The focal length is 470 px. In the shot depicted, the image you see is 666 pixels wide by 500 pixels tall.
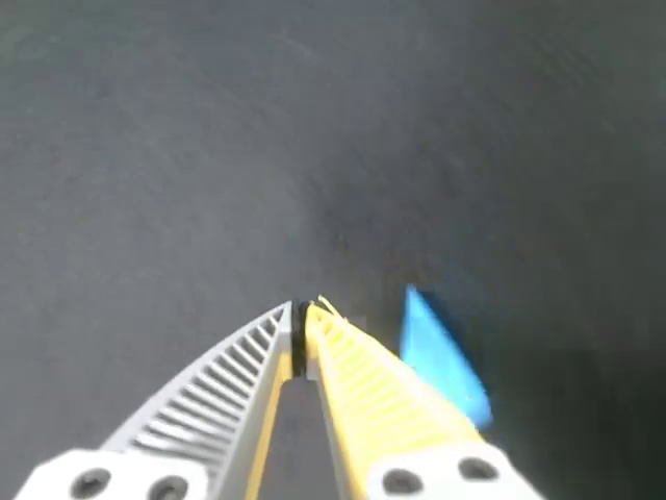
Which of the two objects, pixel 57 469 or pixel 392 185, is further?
pixel 392 185

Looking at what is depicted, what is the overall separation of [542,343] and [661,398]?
0.100ft

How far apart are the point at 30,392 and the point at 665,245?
0.196m

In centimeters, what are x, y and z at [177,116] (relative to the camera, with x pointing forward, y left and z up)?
(14.7, 4.5, 4.0)

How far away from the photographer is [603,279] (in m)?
0.121

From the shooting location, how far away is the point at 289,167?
138 mm

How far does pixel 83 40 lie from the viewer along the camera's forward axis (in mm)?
153

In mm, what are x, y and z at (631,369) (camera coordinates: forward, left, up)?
(120, -78, -32)

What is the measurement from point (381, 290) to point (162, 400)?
0.218ft

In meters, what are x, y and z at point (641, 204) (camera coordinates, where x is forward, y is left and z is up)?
(0.118, -0.079, 0.010)

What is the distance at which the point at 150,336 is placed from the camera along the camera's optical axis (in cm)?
14.9

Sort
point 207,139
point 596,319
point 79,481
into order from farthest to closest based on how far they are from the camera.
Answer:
point 207,139 > point 596,319 > point 79,481

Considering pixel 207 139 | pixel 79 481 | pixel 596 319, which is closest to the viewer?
pixel 79 481

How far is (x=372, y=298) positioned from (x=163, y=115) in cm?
8.6

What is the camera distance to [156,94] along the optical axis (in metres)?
0.149

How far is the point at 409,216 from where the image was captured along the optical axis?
0.131m

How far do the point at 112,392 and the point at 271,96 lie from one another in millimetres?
106

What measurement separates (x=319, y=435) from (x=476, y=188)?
82 mm

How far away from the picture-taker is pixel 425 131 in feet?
0.424

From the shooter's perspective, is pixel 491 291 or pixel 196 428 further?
pixel 491 291

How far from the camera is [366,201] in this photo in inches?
5.25

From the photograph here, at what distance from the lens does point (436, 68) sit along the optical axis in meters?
0.128
